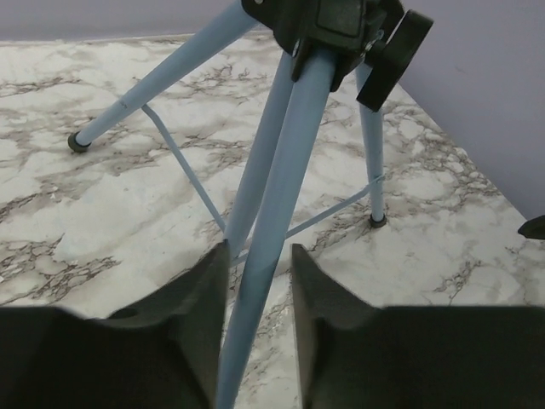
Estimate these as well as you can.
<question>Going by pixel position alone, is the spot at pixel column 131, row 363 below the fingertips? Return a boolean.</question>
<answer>True</answer>
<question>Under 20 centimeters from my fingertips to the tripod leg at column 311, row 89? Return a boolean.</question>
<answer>True</answer>
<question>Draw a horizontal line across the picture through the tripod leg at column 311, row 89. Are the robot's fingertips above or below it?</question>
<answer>Below</answer>
